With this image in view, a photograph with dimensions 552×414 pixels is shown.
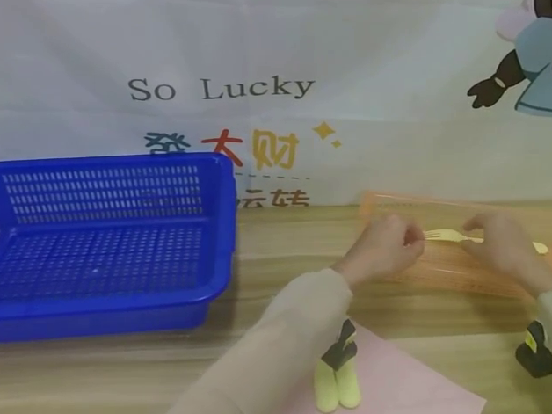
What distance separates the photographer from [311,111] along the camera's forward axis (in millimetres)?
554

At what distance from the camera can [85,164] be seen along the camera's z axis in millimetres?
618

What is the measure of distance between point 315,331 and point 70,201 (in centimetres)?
43.6

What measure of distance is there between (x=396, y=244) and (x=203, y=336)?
0.240 m

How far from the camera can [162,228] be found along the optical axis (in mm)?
638

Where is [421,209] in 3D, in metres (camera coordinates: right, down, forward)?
(0.188, 0.004, 0.580)

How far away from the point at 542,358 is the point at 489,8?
0.378 meters

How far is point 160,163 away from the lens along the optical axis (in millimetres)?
622

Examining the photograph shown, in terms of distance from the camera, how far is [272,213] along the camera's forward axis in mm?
677

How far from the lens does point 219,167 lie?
0.582 m

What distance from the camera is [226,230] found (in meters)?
0.490

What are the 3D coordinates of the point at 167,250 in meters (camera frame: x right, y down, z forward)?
(-0.140, 0.061, 0.609)

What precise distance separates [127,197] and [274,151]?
217 mm

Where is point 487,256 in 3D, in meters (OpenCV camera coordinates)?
(0.221, 0.057, 0.471)

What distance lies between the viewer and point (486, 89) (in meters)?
0.508

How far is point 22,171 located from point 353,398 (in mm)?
505

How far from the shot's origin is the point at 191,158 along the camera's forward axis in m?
0.618

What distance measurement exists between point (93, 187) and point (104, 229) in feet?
0.215
